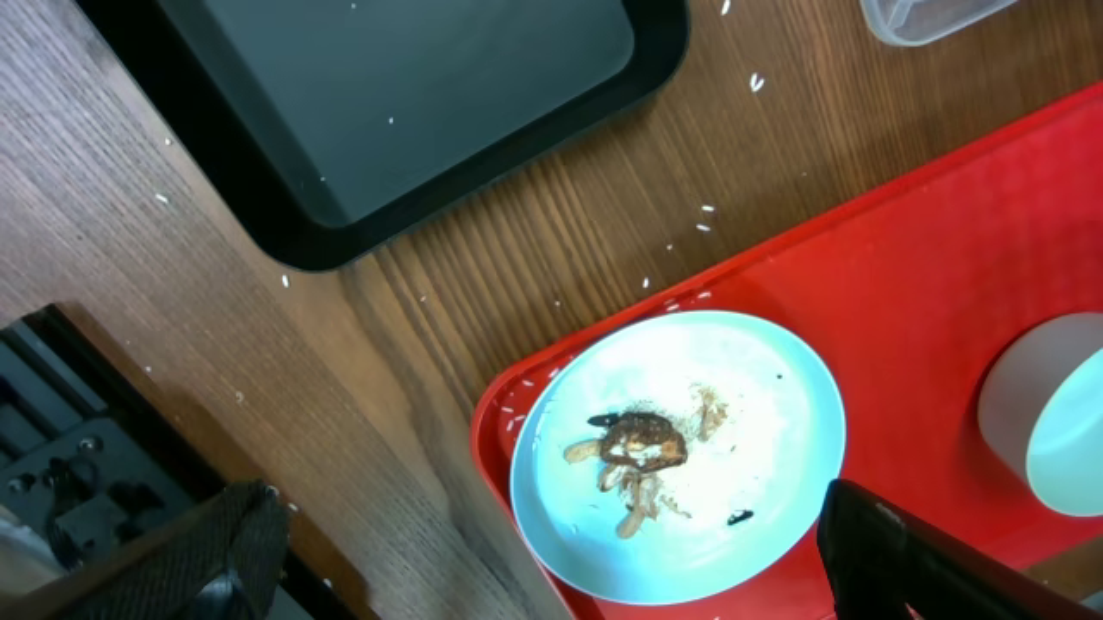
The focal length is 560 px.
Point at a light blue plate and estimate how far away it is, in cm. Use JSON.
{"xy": [679, 562], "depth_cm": 33.6}
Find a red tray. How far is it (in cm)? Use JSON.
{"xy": [952, 259], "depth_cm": 30.1}
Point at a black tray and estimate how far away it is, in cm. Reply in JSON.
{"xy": [316, 217], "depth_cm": 25.1}
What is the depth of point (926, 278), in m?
0.303
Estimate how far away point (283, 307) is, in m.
0.267
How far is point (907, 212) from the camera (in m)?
0.289
